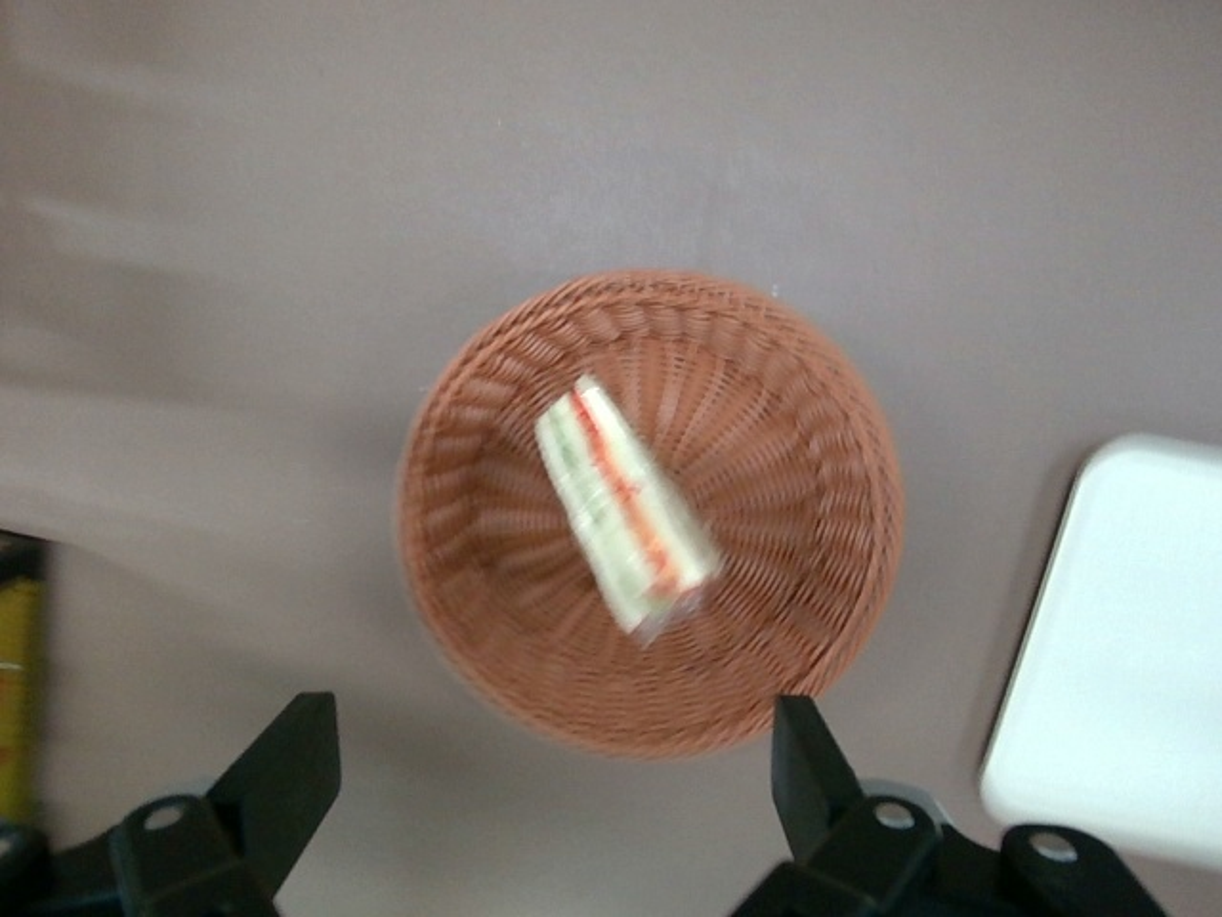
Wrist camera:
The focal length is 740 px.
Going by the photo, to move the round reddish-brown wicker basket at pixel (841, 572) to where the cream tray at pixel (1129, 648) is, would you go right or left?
Right

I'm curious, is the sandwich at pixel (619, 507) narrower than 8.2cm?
Yes

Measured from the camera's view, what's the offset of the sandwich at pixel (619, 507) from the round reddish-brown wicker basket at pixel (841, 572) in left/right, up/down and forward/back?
Left 13.4cm, up 4.3cm, back 6.3cm

